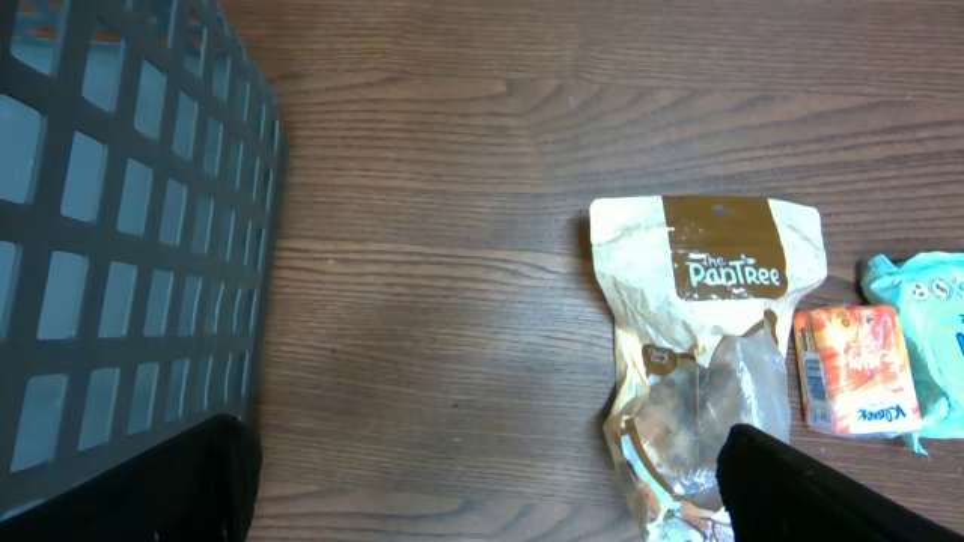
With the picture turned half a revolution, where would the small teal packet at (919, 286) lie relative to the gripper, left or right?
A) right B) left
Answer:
B) left
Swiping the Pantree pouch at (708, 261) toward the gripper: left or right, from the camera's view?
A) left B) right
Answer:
A) left
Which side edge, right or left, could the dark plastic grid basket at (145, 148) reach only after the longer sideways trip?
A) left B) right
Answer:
B) right
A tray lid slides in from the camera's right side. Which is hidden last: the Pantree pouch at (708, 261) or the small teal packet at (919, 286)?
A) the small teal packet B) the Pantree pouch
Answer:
B) the Pantree pouch
